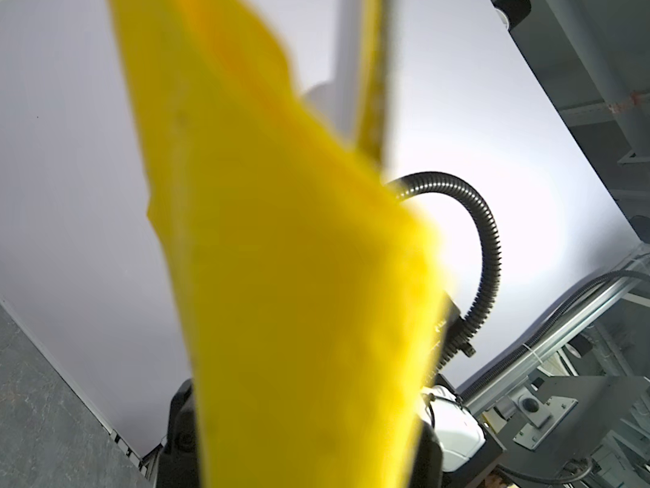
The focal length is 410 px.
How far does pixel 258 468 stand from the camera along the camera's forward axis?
0.252 feet

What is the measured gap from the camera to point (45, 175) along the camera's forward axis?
1.950 feet

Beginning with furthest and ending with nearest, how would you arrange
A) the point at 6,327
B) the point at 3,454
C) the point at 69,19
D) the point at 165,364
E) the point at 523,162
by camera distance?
the point at 523,162, the point at 165,364, the point at 69,19, the point at 6,327, the point at 3,454

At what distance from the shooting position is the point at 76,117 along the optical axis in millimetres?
595

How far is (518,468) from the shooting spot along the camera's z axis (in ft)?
2.479

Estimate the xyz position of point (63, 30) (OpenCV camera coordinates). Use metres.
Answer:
(-0.409, -0.313, 0.568)

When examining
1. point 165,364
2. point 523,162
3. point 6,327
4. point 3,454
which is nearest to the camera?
point 3,454

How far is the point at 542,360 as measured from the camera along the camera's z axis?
0.825 meters

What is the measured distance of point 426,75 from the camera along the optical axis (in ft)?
2.382

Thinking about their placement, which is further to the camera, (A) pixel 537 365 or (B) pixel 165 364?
(A) pixel 537 365

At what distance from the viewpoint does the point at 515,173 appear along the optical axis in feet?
2.599

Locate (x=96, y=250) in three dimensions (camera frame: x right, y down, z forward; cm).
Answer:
(-38.1, 1.1, 63.2)

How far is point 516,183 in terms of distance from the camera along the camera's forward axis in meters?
0.796

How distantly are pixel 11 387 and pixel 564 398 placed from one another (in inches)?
34.80

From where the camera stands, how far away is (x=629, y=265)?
0.834 meters

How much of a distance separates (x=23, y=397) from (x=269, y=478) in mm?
586

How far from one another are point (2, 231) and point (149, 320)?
0.270 m

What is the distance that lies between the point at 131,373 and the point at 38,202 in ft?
1.011

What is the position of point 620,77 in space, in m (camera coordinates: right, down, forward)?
(1.405, -0.766, 2.169)

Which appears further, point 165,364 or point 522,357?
point 522,357

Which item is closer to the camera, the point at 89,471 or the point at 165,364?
the point at 89,471

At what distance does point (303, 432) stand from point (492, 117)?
794 mm

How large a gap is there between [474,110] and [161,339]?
66.7 cm
